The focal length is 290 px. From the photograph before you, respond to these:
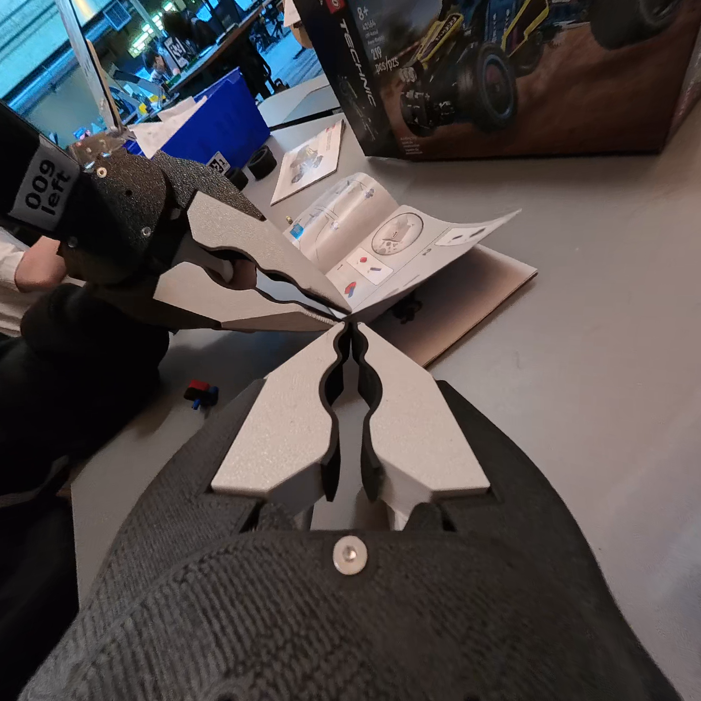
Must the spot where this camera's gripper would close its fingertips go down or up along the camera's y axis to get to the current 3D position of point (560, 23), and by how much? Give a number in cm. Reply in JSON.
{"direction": "up", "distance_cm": 15.0}

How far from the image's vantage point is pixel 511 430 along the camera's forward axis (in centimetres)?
13.4

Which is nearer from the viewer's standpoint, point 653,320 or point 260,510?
point 260,510

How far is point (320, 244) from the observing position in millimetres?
254

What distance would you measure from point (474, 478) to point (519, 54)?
9.14 inches

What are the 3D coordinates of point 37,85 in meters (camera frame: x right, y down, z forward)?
(-4.204, -3.566, 3.954)

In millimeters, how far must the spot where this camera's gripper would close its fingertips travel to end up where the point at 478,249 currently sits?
108

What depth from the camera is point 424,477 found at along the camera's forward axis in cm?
6.6

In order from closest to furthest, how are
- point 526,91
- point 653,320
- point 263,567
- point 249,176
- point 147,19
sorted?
1. point 263,567
2. point 653,320
3. point 526,91
4. point 249,176
5. point 147,19

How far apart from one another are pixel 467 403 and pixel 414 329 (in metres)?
0.105

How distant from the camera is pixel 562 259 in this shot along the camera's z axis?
163 millimetres

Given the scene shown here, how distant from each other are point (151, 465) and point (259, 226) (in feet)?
0.725

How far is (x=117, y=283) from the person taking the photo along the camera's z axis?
0.155 metres

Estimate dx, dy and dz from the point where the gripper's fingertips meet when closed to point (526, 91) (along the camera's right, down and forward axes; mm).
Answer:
(107, -144, 27)

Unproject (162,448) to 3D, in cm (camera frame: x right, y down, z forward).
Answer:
(-16.1, 8.3, 25.1)

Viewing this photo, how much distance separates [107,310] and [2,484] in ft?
0.710

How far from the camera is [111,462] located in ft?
0.909

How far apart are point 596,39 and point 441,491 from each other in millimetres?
224

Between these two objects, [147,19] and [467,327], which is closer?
[467,327]

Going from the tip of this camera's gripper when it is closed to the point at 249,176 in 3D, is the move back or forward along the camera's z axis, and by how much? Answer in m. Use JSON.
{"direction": "forward", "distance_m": 0.361}

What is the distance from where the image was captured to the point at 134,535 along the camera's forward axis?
5.6 cm

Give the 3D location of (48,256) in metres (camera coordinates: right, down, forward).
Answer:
(-0.732, -0.228, 0.713)

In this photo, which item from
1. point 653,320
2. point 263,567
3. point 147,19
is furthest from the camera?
point 147,19

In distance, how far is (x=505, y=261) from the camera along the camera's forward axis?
0.591 feet

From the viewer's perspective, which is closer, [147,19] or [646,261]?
[646,261]

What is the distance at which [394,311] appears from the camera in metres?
0.201

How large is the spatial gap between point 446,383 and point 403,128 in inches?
10.40
